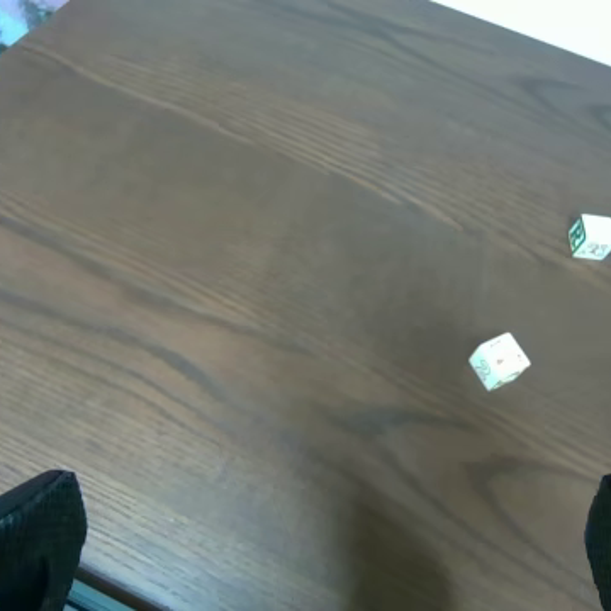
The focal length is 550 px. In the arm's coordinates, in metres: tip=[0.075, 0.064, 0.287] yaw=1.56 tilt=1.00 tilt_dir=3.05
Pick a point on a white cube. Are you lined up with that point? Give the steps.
White cube: at (499, 362)
Spot straight below the gripper: (271, 596)
Offset right in the image ~ 0.164 m
Offset up in the image ~ 0.162 m
Image right, in the arm's axes = (cos(yaw), sin(yaw)) = (cos(1.56), sin(1.56)) = (0.011, 1.000)
Image up, in the arm's axes = (-sin(yaw), cos(yaw)) = (-1.000, 0.011)
Move = offset right * image right + offset up * image up = 0.164 * (0.011, 1.000) + 0.162 * (-1.000, 0.011) = (-0.160, 0.166) m
New position = tip + move = (0.075, 0.064) + (-0.160, 0.166) = (-0.085, 0.230) m
Distance to move = sqrt((-0.160)**2 + 0.166**2) = 0.231 m
Lined up (within 0.02 m)? 0.231 >= 0.02, so no
